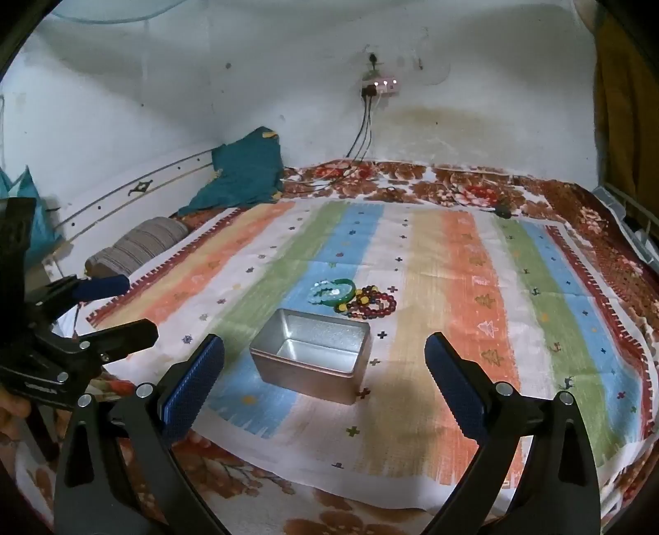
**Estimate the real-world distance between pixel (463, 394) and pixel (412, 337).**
That's roughly 32.4 centimetres.

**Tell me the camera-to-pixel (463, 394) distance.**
It's 7.5 centimetres away.

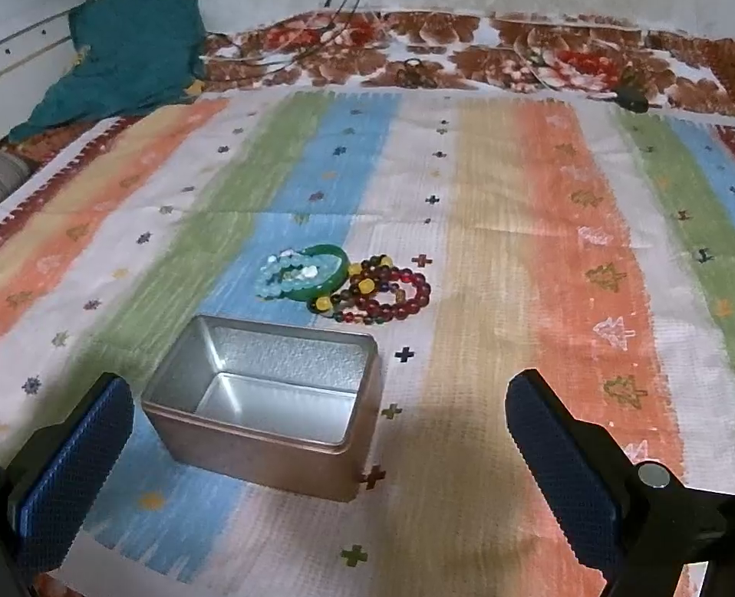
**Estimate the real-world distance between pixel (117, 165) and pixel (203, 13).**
That's roughly 67.1 centimetres.

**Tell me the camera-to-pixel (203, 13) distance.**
It's 106.6 centimetres away.

